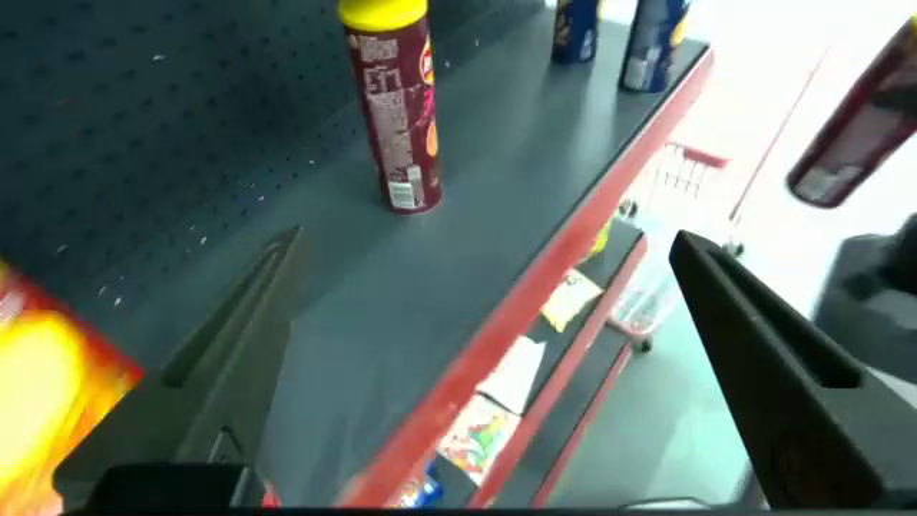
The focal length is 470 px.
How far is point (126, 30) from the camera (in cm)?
35.6
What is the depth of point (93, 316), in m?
0.43
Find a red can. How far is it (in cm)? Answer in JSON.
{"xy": [387, 29], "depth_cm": 36.2}
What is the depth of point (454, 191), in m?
0.52
